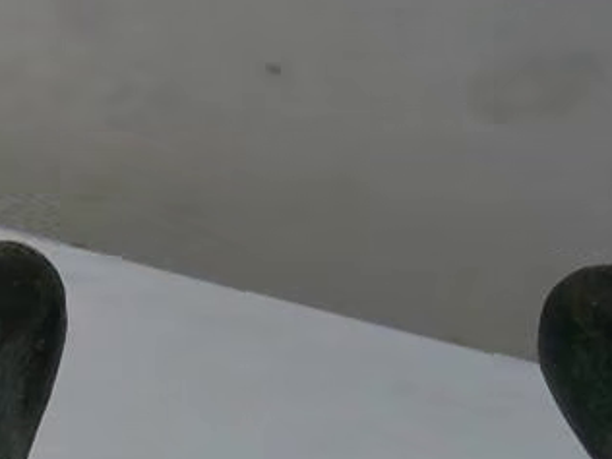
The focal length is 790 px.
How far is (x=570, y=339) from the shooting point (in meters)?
0.098

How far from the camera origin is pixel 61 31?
71.6 centimetres

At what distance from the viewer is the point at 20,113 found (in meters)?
0.737

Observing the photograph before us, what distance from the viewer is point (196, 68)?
0.712 meters

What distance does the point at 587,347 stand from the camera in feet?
0.307

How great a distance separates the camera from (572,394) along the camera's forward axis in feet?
0.322

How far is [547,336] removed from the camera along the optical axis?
103 millimetres

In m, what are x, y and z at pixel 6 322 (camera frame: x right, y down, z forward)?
(-0.031, 0.010, 0.080)

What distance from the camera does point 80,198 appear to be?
0.754m

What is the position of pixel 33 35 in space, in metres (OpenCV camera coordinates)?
(-0.252, -0.180, 0.718)

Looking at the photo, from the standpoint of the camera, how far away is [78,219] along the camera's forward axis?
75.9 centimetres
